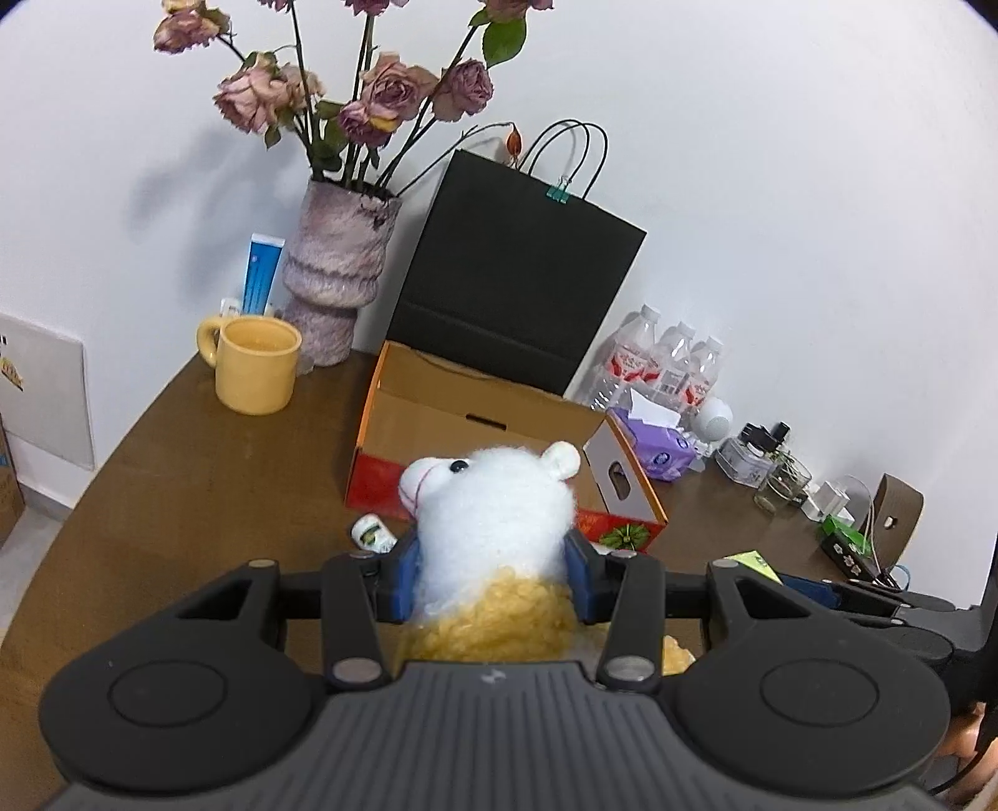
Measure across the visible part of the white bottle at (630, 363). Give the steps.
Real size: about 6.0 cm
Opposite edges: (610, 351), (643, 370)
Apparent size = sqrt((643 - 610)^2 + (370 - 351)^2) = 38 px
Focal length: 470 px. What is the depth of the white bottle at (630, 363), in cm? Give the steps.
Depth = focal length * real size / apparent size = 470 * 6.0 / 38 = 74.2 cm
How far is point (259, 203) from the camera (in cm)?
56.0
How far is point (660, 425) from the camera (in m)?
0.702
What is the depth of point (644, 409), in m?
0.696
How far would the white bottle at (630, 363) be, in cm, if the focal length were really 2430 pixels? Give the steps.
Depth = focal length * real size / apparent size = 2430 * 6.0 / 38 = 383.7 cm
